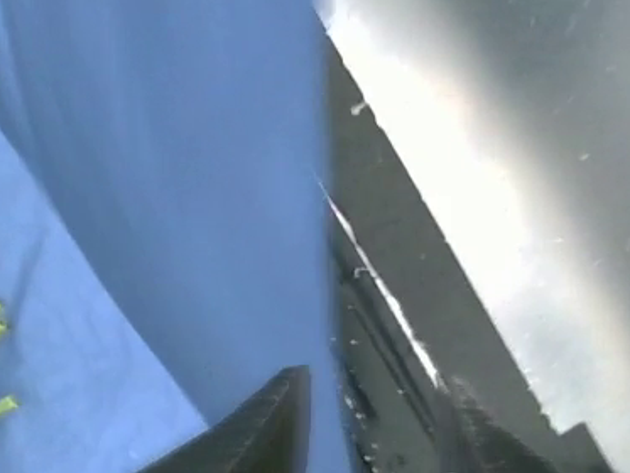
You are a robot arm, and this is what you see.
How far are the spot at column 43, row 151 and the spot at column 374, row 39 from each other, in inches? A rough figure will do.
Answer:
They're about 8in apart.
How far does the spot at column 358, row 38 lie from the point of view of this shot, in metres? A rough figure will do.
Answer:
0.41m.
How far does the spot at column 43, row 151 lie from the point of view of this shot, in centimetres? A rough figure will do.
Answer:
About 42cm.
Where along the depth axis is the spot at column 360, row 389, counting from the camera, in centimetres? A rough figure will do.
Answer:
39cm.
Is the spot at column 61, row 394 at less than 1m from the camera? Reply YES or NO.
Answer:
YES
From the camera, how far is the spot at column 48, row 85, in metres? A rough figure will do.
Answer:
It's about 0.42m away.
